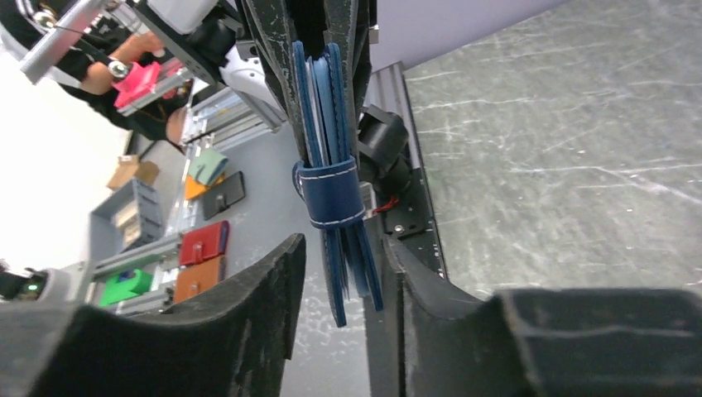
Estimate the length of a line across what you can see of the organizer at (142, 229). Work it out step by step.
Real size: about 45.2 cm
Edges: (90, 229), (159, 204)
Apparent size = sqrt((159 - 90)^2 + (229 - 204)^2) = 73 px
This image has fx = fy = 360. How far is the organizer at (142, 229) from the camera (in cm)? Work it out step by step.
Distance from the camera = focal length * real size / apparent size = 360 * 45.2 / 73 = 222.9 cm
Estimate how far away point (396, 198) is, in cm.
56.0
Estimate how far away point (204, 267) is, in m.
0.668
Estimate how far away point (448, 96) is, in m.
0.641
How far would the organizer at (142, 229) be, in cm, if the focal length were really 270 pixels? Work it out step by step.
Distance from the camera = focal length * real size / apparent size = 270 * 45.2 / 73 = 167.2 cm
